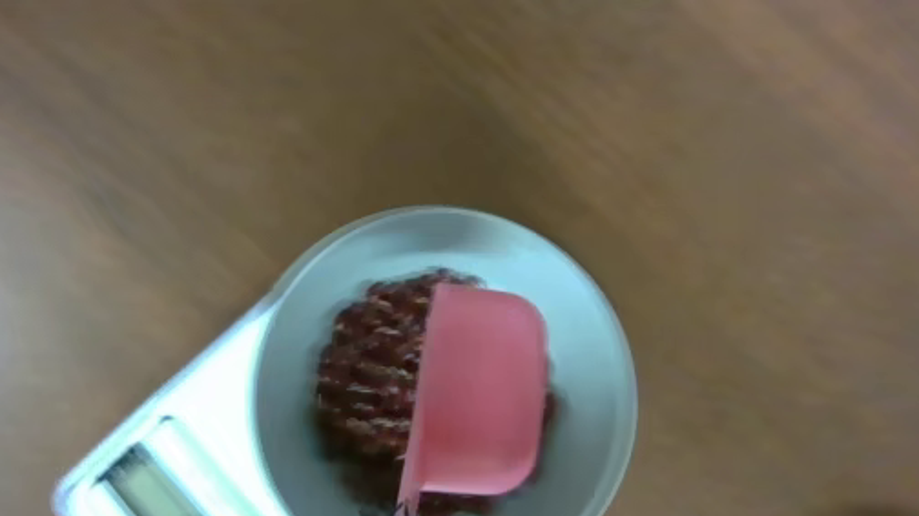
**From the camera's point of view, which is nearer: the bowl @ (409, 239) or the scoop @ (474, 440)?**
It looks like the scoop is nearer.

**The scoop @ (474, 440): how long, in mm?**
Around 40 millimetres long.

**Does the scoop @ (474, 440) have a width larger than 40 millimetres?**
no

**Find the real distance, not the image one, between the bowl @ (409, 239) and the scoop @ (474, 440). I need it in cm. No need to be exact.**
~11 centimetres

